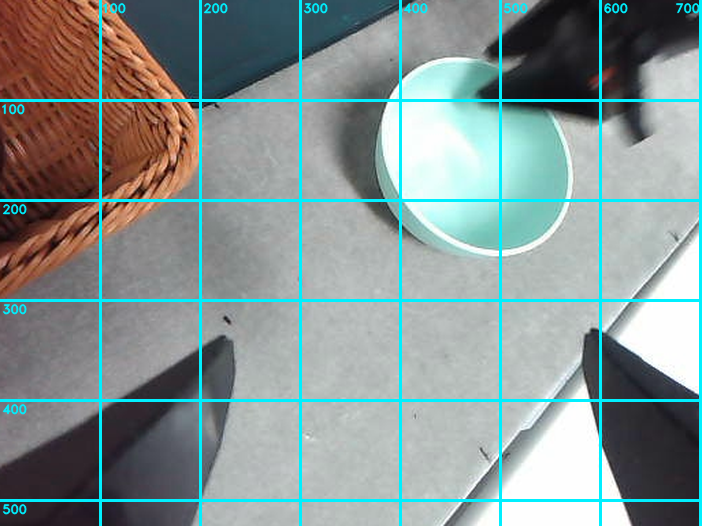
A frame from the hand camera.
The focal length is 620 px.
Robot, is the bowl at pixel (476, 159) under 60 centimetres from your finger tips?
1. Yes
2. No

1

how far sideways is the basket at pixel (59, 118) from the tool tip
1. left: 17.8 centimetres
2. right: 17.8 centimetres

1

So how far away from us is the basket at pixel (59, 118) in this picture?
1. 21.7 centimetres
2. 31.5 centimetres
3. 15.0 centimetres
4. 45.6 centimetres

2

